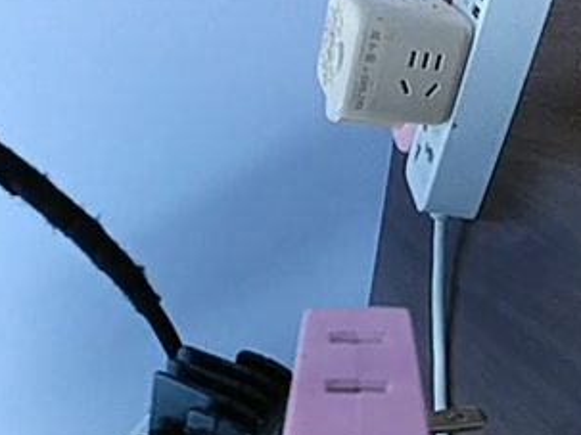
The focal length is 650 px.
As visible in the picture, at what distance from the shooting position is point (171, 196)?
57.2 cm

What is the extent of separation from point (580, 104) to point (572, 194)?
38 millimetres

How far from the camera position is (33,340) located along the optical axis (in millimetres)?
584

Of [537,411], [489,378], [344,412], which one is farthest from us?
[489,378]

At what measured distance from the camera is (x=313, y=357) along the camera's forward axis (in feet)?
0.275

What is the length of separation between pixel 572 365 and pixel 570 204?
6.5cm

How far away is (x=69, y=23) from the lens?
0.537m

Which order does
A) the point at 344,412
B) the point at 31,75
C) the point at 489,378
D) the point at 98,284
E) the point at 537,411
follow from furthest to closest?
1. the point at 98,284
2. the point at 31,75
3. the point at 489,378
4. the point at 537,411
5. the point at 344,412

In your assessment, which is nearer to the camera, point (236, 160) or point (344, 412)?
point (344, 412)

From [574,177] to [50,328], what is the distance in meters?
0.495

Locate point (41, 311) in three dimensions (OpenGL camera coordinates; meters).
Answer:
(-0.236, -0.084, -0.579)

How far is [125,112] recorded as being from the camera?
0.556 metres

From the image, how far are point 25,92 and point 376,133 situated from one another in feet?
1.035

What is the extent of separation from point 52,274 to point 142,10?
0.250 metres

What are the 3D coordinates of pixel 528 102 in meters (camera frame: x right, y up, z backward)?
(0.113, 0.057, -0.295)

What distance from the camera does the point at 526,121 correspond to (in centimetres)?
29.5

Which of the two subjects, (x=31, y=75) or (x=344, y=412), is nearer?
(x=344, y=412)

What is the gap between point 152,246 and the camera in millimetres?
580

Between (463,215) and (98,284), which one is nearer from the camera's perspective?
(463,215)

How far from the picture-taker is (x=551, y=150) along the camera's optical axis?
267mm

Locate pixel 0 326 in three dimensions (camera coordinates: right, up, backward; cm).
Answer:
(-28.0, -9.9, -58.0)

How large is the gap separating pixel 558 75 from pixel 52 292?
0.478 meters

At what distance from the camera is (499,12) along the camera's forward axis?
0.278m
